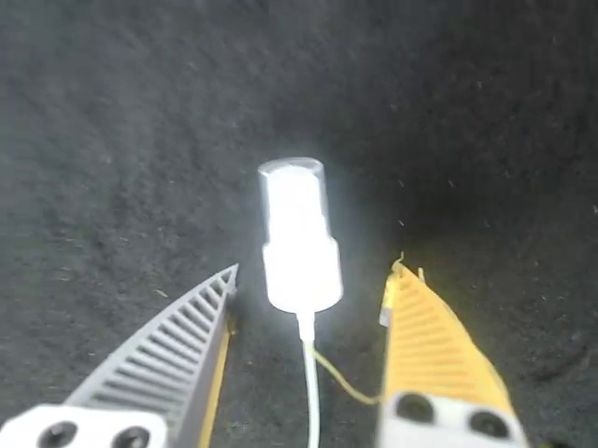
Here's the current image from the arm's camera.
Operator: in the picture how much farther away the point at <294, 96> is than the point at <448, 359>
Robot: 1.3 in
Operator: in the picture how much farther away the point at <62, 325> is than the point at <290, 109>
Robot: 1.3 in
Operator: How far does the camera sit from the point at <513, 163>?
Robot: 5.1 in
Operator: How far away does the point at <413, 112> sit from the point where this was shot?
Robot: 4.9 in
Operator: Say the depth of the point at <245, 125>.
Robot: 5.0 in
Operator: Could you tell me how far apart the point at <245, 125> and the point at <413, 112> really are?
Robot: 2.0 in
